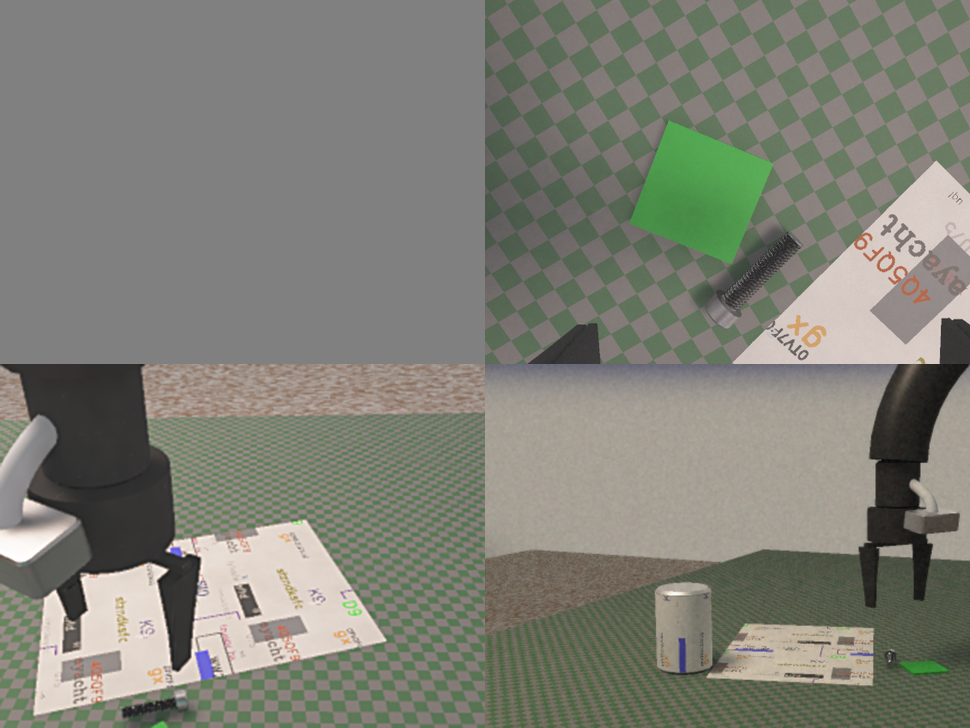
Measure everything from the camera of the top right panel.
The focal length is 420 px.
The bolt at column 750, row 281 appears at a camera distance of 18.1 cm.
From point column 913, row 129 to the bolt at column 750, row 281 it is 9.7 cm.
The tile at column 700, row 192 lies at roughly 18.6 cm from the camera.
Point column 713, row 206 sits 18.6 cm from the camera.
